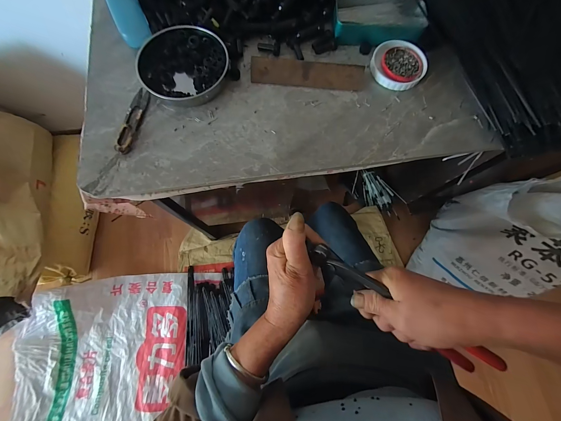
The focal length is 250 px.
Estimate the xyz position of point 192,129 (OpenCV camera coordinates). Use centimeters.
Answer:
(-13.8, -12.7, 38.7)

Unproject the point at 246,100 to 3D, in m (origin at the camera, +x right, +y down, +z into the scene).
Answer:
(-0.056, -0.181, 0.404)

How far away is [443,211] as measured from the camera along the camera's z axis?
102.4cm

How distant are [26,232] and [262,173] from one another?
934 millimetres

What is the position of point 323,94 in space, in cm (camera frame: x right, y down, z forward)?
(7.2, -19.5, 41.1)

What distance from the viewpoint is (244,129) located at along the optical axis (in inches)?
15.29

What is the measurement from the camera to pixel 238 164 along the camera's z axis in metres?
0.37

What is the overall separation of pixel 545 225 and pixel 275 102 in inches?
31.87

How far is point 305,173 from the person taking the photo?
379 millimetres

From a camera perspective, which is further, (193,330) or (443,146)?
(193,330)

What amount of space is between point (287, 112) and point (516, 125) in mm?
329

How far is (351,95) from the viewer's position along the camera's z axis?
411 millimetres

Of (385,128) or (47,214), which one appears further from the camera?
(47,214)

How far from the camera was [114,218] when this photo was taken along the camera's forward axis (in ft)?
3.89

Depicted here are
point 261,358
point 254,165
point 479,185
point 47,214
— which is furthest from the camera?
point 47,214

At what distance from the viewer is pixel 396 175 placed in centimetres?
108.8

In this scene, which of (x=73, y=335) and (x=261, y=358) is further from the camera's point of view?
(x=73, y=335)

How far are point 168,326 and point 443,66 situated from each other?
4.000ft

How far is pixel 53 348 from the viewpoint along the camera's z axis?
1007 mm

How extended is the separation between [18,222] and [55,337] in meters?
0.52

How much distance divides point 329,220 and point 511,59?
41.0 cm

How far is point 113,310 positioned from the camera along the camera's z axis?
1.05 meters

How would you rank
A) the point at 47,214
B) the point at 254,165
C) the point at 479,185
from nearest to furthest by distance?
the point at 254,165 < the point at 479,185 < the point at 47,214
